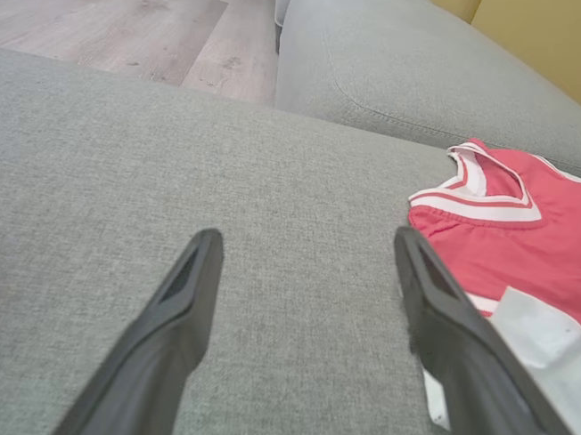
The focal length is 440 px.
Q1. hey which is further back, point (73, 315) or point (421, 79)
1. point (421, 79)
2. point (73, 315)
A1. 1.

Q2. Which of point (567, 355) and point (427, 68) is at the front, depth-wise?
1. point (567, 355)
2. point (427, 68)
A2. 1.

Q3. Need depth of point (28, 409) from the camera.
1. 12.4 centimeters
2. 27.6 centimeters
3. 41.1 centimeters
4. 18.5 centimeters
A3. 1.

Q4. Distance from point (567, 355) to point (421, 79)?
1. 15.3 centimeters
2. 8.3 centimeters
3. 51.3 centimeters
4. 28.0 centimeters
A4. 3.

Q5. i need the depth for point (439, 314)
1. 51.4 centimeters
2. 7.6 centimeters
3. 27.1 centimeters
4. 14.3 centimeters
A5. 2.

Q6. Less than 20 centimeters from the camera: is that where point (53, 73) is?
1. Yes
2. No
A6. 2.

